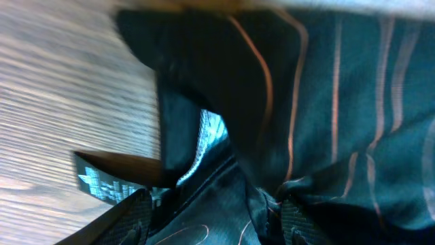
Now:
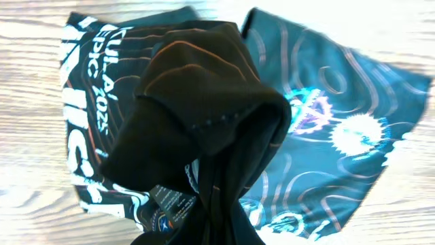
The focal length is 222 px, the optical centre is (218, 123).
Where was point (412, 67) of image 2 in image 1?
out of view
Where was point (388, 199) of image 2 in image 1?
out of view
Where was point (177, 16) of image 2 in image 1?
out of view
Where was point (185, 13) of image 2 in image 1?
out of view
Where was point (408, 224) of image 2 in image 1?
out of view
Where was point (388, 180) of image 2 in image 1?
out of view
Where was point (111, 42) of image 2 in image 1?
out of view
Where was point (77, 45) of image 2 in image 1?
out of view
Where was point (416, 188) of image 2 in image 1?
out of view
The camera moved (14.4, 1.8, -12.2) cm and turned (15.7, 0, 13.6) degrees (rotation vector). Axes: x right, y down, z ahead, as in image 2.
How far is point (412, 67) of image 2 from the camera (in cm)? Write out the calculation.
Match in image 1: out of view, so can't triangulate
Depth by eye: about 19.2 cm
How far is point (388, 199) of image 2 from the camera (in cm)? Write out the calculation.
Match in image 1: out of view, so can't triangulate
Depth by eye: about 24.2 cm
